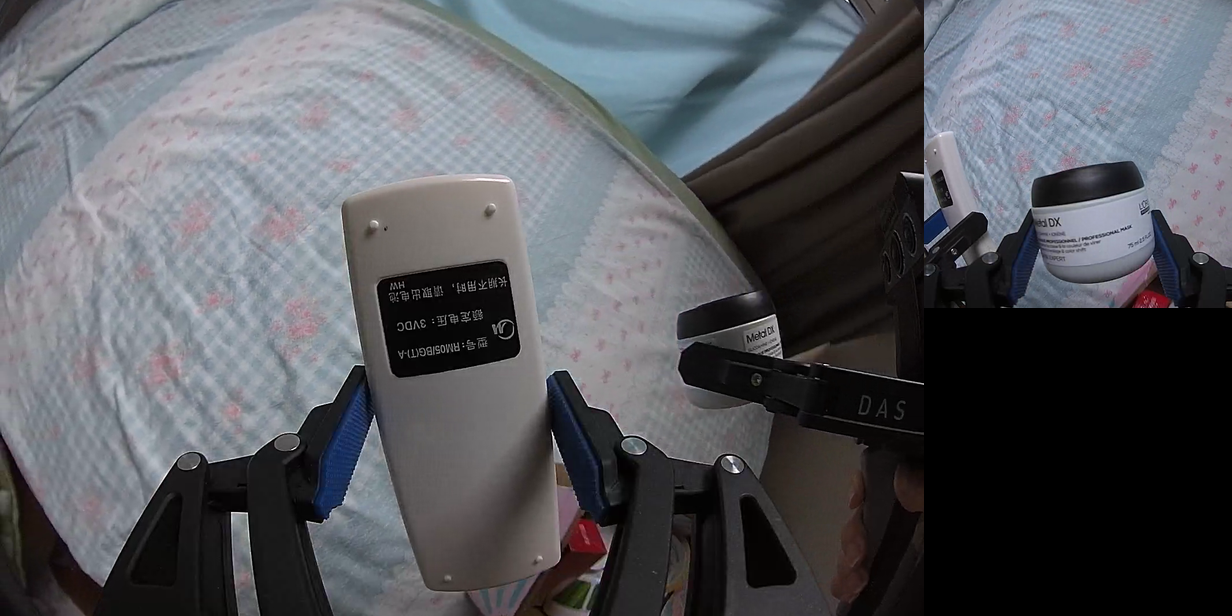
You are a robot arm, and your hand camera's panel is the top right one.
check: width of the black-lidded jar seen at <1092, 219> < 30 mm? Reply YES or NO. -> NO
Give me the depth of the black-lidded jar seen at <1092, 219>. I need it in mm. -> 86 mm
